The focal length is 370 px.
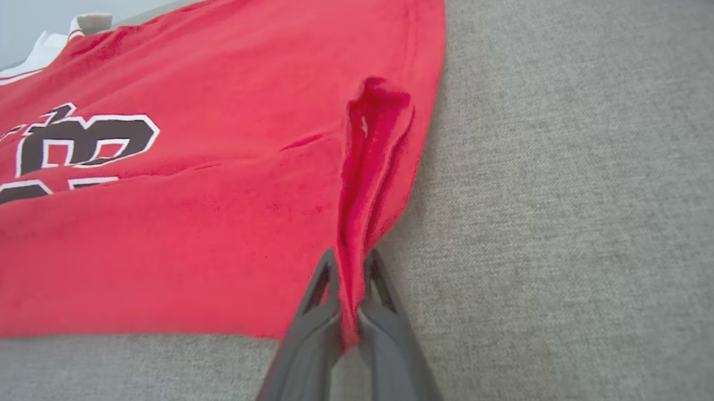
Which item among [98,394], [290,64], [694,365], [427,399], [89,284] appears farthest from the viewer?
[290,64]

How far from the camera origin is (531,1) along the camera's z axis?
18.9 centimetres

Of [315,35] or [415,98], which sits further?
[315,35]

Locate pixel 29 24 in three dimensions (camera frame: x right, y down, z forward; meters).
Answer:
(-0.503, -0.271, 0.574)

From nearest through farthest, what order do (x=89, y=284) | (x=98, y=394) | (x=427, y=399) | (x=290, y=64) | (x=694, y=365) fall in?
(x=427, y=399), (x=694, y=365), (x=98, y=394), (x=89, y=284), (x=290, y=64)

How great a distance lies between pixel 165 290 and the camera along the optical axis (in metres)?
0.138

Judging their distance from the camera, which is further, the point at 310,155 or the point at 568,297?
the point at 310,155

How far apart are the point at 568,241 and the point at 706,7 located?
137mm

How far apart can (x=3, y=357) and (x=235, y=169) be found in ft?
0.438

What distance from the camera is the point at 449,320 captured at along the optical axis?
108 millimetres

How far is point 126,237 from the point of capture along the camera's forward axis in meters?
0.152

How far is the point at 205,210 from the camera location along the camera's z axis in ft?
0.488

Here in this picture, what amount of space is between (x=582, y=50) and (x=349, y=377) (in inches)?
6.40

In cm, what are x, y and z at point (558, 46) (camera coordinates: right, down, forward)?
(8.7, -6.7, 16.4)

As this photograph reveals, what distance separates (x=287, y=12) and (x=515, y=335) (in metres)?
0.221

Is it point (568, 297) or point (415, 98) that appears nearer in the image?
point (568, 297)

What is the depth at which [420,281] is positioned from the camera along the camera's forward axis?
0.385ft

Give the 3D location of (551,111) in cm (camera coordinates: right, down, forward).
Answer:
(7.5, -3.4, 14.4)

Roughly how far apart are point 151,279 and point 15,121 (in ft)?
0.671

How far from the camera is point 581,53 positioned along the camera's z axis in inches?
6.25

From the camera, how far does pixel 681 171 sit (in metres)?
0.117

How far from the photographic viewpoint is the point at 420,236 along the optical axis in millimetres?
126

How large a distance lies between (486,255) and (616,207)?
4.4cm
